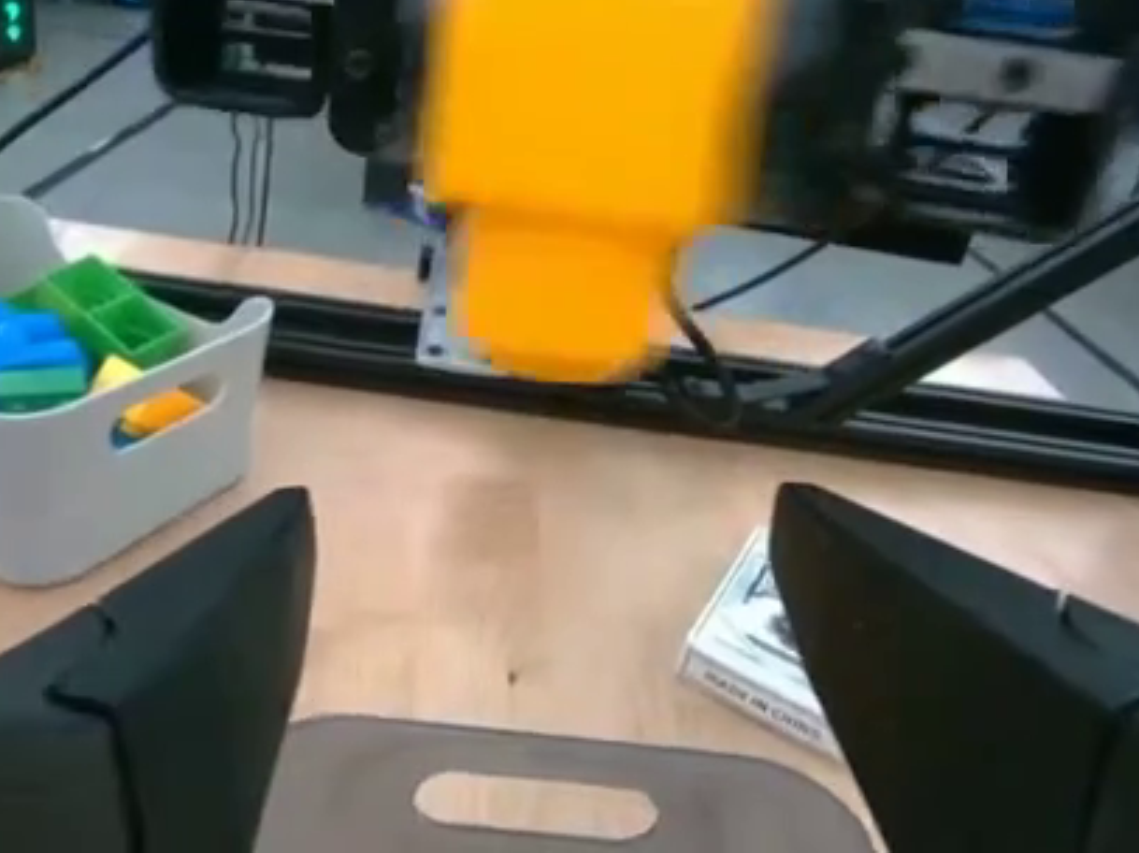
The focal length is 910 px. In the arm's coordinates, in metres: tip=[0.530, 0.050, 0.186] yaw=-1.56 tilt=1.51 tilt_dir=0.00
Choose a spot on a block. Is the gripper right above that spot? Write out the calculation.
Block: at (601, 96)
Where the gripper would land: below the picture
Offset right in the picture ≈ 0.001 m
Offset up in the picture ≈ 0.010 m
Picture right, in the arm's axes = (cos(yaw), sin(yaw)) = (cos(-1.56), sin(-1.56)) = (0.011, -1.000)
Picture up, in the arm's axes = (-sin(yaw), cos(yaw)) = (1.000, 0.011)
Move = offset right * picture right + offset up * picture up = 0.001 * (0.011, -1.000) + 0.010 * (1.000, 0.011) = (0.010, -0.001) m
New position = tip + move = (0.530, 0.050) + (0.010, -0.001) = (0.540, 0.049) m
Distance to move = sqrt(0.010^2 + (-0.001)^2) = 0.010 m
Lined up (within 0.02 m)? 0.010 < 0.02, so yes
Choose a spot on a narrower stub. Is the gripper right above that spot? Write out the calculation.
Narrower stub: at (545, 307)
Where the gripper would land: below the picture
Offset right in the picture ≈ -0.001 m
Offset up in the picture ≈ 0.011 m
Picture right, in the arm's axes = (cos(yaw), sin(yaw)) = (cos(-1.56), sin(-1.56)) = (0.011, -1.000)
Picture up, in the arm's axes = (-sin(yaw), cos(yaw)) = (1.000, 0.011)
Move = offset right * picture right + offset up * picture up = -0.001 * (0.011, -1.000) + 0.011 * (1.000, 0.011) = (0.011, 0.001) m
New position = tip + move = (0.530, 0.050) + (0.011, 0.001) = (0.541, 0.051) m
Distance to move = sqrt(0.011^2 + 0.001^2) = 0.011 m
Lined up (within 0.02 m)? 0.011 < 0.02, so yes
